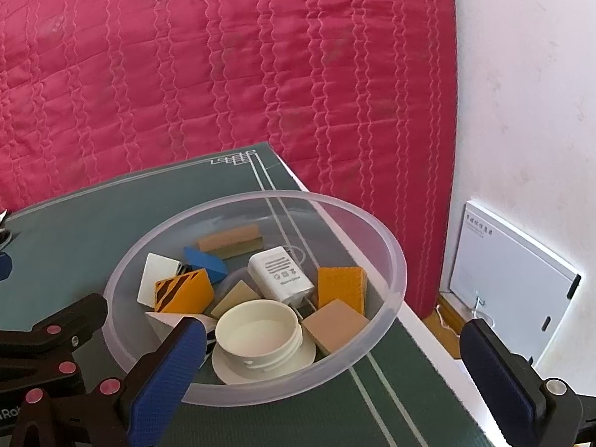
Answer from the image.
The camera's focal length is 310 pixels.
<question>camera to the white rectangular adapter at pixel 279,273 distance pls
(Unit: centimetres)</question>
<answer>21.2 cm</answer>
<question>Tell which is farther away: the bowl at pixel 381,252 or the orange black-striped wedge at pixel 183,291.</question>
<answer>The bowl</answer>
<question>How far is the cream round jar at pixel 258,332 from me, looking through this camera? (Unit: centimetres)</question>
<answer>17.6 cm</answer>
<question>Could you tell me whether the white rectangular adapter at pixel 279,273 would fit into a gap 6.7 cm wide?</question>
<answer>Yes</answer>
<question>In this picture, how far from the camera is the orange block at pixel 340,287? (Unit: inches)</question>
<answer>8.1 in</answer>
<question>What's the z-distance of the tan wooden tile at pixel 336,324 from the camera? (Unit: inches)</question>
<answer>7.2 in</answer>
